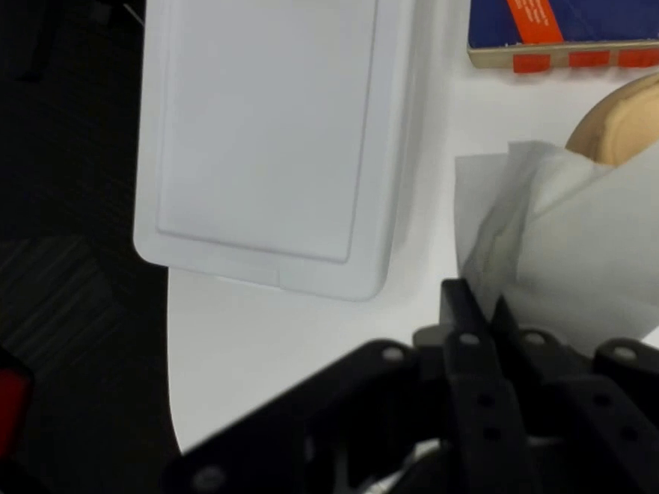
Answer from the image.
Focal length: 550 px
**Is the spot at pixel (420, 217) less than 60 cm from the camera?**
yes

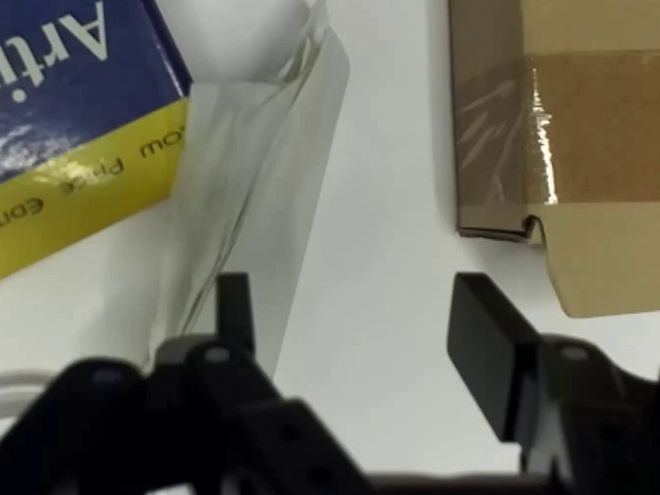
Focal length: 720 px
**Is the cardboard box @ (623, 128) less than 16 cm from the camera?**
no

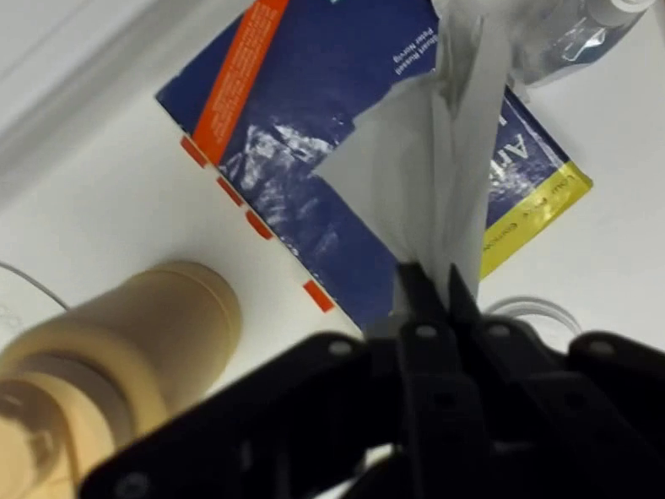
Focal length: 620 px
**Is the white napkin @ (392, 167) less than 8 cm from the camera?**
no

